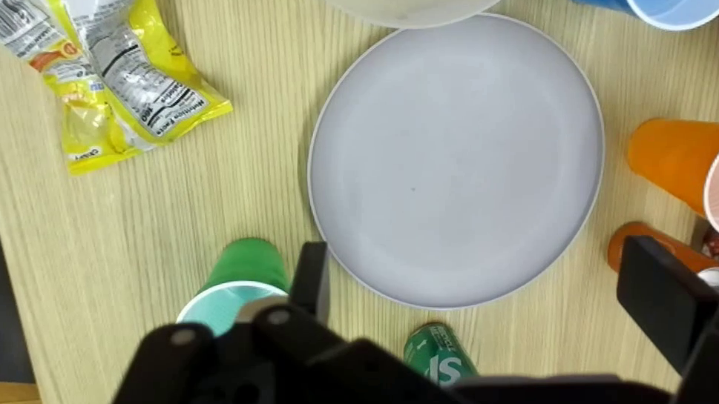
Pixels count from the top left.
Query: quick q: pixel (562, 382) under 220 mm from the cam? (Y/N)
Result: Y
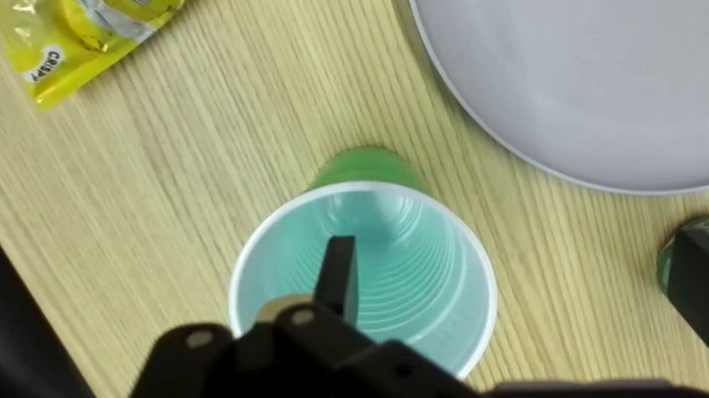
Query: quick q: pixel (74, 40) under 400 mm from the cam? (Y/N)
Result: Y
